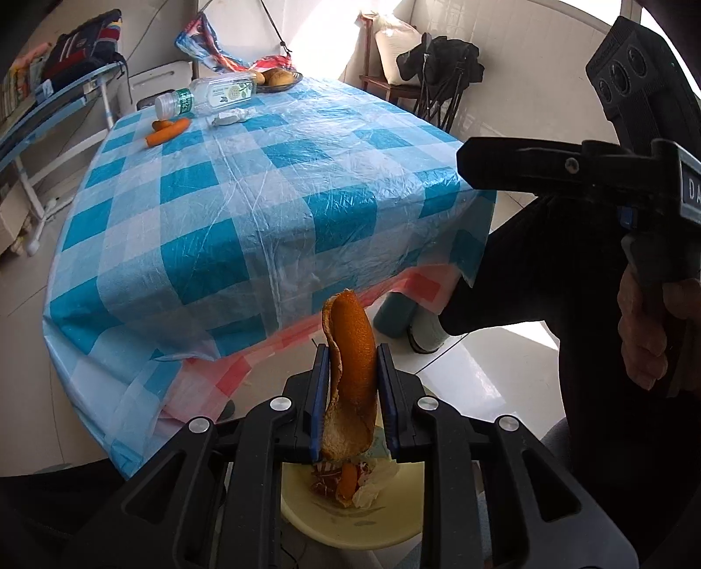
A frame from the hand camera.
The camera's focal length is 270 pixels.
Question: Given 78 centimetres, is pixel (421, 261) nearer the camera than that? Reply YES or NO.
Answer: YES

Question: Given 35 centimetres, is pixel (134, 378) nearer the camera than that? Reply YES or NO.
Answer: YES

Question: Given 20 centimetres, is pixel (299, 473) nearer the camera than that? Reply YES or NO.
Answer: NO

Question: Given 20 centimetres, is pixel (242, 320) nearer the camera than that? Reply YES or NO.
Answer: NO

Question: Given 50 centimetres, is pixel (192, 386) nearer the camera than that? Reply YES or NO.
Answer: YES

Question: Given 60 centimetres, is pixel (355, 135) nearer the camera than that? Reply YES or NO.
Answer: YES

